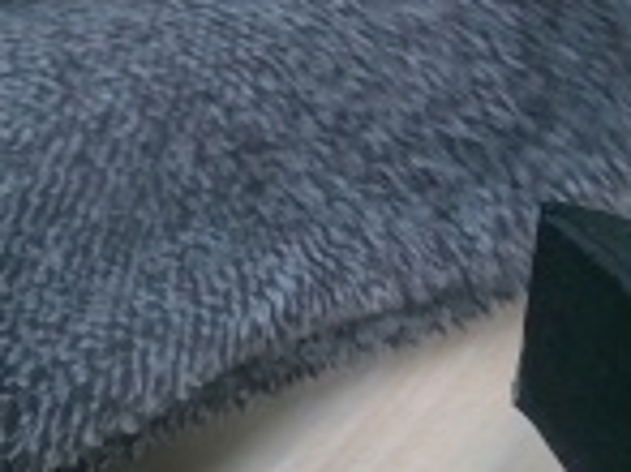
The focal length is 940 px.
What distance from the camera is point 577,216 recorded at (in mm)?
99

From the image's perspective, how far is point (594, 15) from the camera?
0.166 meters

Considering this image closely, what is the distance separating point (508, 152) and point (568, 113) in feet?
0.044

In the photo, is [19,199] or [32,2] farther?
[32,2]

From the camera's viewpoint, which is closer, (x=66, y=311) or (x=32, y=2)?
(x=66, y=311)

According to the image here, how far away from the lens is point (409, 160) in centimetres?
15.3

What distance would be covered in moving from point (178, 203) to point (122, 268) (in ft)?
0.076

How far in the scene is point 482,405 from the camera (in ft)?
0.535

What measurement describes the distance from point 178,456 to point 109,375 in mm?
43

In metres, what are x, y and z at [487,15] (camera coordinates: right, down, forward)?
(0.028, -0.037, 0.161)

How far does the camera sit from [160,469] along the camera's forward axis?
0.460 ft

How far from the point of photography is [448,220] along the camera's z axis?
152 millimetres

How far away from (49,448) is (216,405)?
39 millimetres

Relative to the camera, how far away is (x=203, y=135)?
0.139 metres

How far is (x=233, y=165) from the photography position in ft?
0.461

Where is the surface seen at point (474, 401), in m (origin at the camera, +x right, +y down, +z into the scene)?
(0.026, 0.027, 0.163)

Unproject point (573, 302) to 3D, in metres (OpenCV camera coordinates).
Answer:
(0.024, 0.006, 0.095)

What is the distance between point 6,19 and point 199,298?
5.5cm

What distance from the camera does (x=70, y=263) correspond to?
4.30 inches
